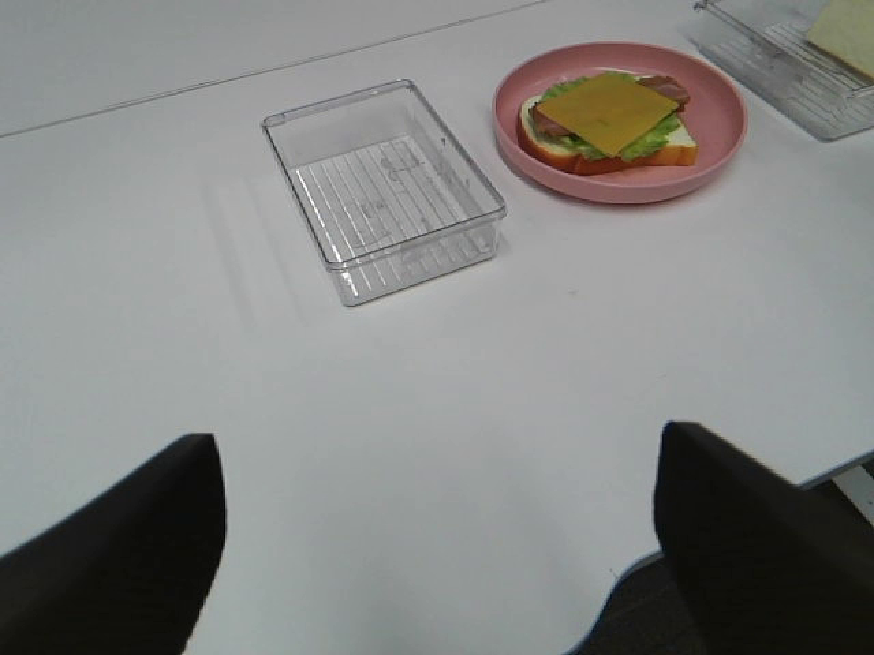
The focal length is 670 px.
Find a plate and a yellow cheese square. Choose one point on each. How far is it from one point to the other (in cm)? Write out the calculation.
Plate: at (714, 116), depth ≈ 58.1 cm
Yellow cheese square: at (611, 109), depth ≈ 55.8 cm
Offset across the image ≈ 9.4 cm
Depth offset = 58.1 - 55.8 = 2.3 cm
Distance = √(offset across the image² + depth offset²) = √(9.4² + 2.3²) = 9.7 cm
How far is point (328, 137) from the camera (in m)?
0.581
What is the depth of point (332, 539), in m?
0.365
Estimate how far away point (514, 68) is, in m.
0.678
